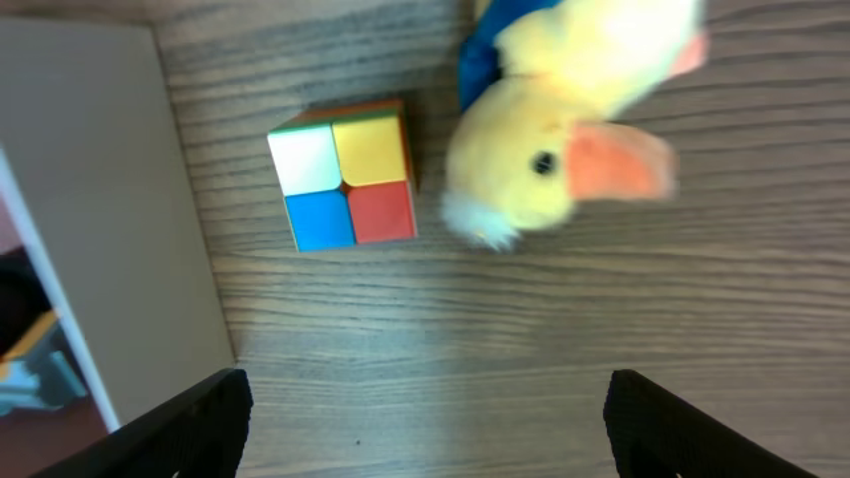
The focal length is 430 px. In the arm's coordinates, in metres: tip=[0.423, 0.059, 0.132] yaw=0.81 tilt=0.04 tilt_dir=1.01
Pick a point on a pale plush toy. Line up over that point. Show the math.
Pale plush toy: at (586, 53)
Going straight down, the gripper lands at: (414, 236)
Error right in the picture ≈ 0.051 m
Error up in the picture ≈ 0.068 m
Picture right, in the arm's axes = (cos(yaw), sin(yaw)) = (cos(0.81), sin(0.81)) = (0.689, 0.724)
Picture up, in the arm's axes = (-sin(yaw), cos(yaw)) = (-0.724, 0.689)
Move = error right * picture right + error up * picture up = 0.051 * (0.689, 0.724) + 0.068 * (-0.724, 0.689) = (-0.014, 0.084) m
Target = tip + move = (0.423, 0.059) + (-0.014, 0.084) = (0.409, 0.143) m
Length of the move = sqrt((-0.014)^2 + 0.084^2) = 0.085 m
Lined up before the move (within 0.02 m)? 0.085 >= 0.02, so no
